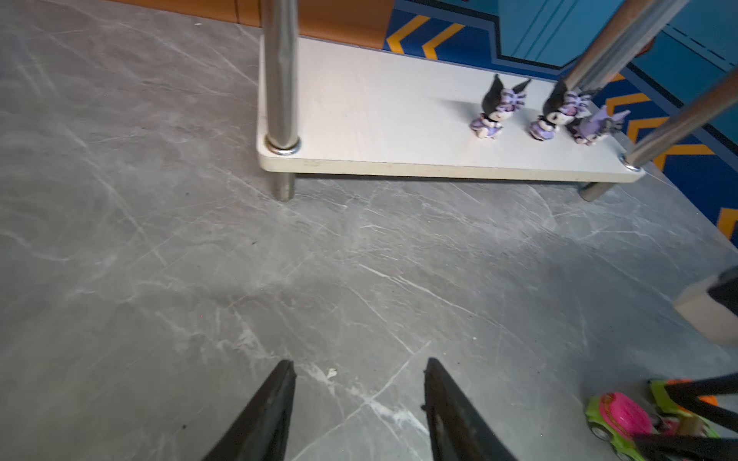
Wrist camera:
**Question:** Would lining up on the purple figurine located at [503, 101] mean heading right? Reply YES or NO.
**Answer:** YES

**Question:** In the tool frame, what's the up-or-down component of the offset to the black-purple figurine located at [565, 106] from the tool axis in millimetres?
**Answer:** up 69 millimetres

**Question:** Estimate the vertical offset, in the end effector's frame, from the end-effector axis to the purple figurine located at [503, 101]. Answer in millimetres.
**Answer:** up 75 millimetres

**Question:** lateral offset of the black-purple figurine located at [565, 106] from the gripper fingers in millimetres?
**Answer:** right 228 millimetres

